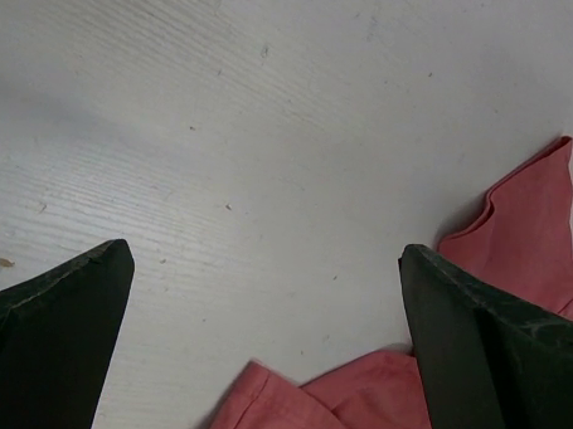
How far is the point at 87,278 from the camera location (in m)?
0.120

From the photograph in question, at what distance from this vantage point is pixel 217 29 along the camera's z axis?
0.223m

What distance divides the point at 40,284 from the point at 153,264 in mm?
144

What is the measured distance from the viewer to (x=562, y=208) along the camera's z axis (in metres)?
0.419

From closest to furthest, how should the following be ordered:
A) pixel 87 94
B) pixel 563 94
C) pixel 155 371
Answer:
1. pixel 87 94
2. pixel 155 371
3. pixel 563 94

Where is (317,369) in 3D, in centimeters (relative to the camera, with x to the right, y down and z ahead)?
(2.1, 10.5, 33.9)

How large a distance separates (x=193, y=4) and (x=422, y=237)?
0.217m

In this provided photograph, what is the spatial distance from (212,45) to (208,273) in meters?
0.118

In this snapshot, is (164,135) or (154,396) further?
(154,396)

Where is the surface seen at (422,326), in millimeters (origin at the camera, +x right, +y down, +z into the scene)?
(35, 29, 129)

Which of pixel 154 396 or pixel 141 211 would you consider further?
pixel 154 396

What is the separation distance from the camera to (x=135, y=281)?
0.248 m

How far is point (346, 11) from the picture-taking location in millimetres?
253

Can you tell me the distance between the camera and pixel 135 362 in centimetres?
26.5

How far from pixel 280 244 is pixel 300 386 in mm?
112

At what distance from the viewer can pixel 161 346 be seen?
27.0cm

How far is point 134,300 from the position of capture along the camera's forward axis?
0.824ft

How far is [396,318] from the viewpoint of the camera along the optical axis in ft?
1.190

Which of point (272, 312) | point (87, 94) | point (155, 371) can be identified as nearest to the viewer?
point (87, 94)

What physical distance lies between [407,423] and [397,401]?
0.087 ft

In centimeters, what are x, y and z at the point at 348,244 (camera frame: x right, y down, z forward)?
(3.9, 1.9, 31.1)

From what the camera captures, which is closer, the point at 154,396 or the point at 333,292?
the point at 154,396

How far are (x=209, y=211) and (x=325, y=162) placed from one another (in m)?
0.072
